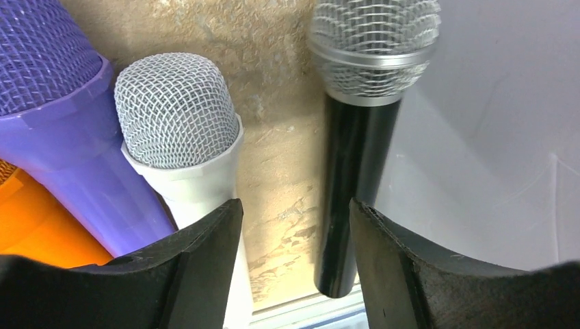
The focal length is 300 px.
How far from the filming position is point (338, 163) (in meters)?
0.15

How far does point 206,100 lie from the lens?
0.351ft

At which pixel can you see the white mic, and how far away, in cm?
(178,116), 10.3 cm

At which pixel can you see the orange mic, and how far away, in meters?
(42, 233), 0.123 meters

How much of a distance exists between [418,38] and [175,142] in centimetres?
9.9

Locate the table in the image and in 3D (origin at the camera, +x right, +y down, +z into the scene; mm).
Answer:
(280,68), at (-7, -50, 148)

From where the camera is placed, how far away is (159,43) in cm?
12.7

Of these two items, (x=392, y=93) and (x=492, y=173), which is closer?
(x=392, y=93)

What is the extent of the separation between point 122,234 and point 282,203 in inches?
4.11

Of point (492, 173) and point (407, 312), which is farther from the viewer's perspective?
point (492, 173)

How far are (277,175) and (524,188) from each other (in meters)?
0.13

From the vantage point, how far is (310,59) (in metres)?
0.15

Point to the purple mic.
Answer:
(61, 123)

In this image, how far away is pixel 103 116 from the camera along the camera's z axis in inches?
4.08

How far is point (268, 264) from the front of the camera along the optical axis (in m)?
0.26

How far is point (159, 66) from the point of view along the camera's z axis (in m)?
0.10

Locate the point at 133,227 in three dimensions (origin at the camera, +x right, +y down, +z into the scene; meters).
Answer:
(-0.074, 0.027, 0.134)

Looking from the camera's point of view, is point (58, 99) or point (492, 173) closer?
point (58, 99)

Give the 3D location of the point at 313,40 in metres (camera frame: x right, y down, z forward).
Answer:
(0.008, -0.054, 0.126)

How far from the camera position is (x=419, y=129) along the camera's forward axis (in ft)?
0.60

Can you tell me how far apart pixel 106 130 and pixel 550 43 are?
0.548ft
